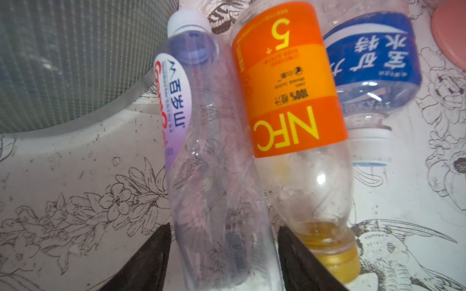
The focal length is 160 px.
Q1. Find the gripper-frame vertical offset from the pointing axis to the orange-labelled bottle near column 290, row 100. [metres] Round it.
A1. 0.07 metres up

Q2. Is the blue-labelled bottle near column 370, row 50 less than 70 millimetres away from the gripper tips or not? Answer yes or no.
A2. no

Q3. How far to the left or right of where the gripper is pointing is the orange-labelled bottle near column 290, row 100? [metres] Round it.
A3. 0.03 metres to the right

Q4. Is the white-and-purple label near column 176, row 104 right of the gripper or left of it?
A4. left

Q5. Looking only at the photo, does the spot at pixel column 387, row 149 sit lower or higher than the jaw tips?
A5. higher

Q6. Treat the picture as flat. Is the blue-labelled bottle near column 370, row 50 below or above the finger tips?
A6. above

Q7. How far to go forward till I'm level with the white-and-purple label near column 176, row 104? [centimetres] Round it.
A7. 2 centimetres

